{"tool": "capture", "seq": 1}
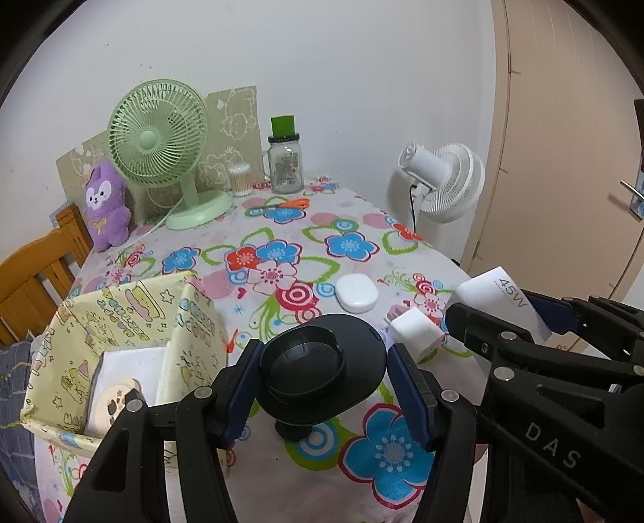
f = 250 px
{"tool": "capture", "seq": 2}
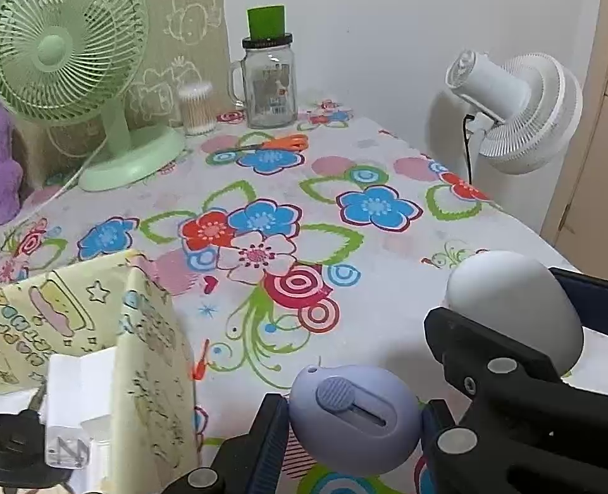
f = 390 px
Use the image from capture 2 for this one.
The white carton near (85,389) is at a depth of 18.3 centimeters.
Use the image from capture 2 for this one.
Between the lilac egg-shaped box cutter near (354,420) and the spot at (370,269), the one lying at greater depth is the spot at (370,269).
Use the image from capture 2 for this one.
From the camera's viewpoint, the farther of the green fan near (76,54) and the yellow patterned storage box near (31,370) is the green fan.
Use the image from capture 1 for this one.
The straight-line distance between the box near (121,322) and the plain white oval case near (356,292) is 26.7 centimeters.
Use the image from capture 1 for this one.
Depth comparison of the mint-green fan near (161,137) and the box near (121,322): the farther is the mint-green fan.
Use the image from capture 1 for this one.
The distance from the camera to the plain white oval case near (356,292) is 27.9 centimeters.
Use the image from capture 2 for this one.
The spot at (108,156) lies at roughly 51.4 centimeters from the camera.
